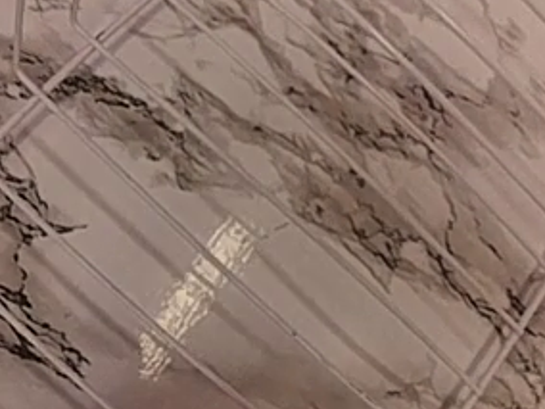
In camera coordinates, the point at (386, 406) has a depth of 24.4 centimeters.
The point at (258, 112) appears at a camera distance of 25.9 centimeters.
The camera is separated from the point at (329, 361) by 24.3 centimeters.
The point at (108, 166) sits 24.0 centimeters from the camera.
The camera is separated from the point at (440, 406) by 24.9 centimeters.
Seen from the camera, the point at (190, 296) lies at a depth of 23.7 centimeters.
